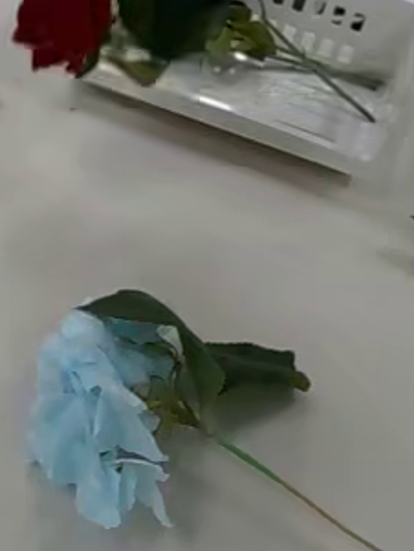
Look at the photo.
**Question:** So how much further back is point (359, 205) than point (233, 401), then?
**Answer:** 21.5 cm

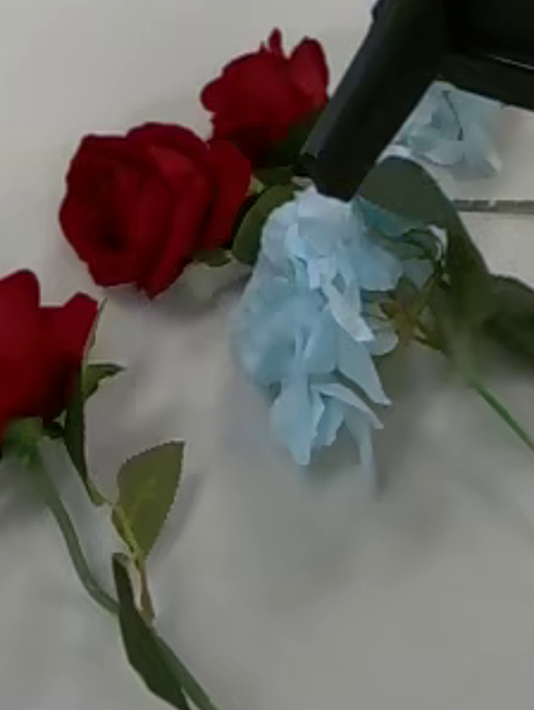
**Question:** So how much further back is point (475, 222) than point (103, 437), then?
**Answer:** 14.0 cm

